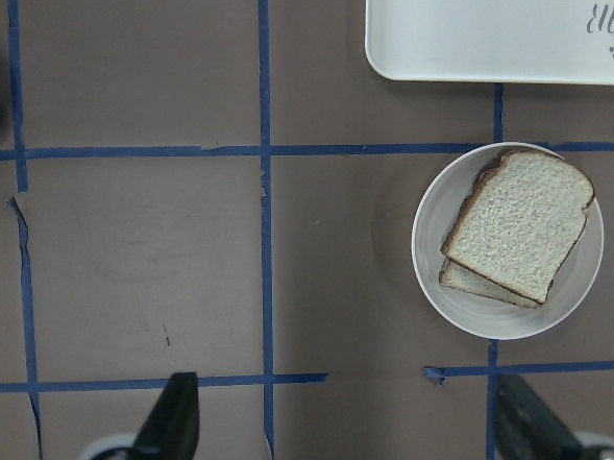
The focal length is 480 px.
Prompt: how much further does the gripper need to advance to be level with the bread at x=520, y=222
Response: 12 in

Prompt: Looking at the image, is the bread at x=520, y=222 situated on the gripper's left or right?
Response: Right

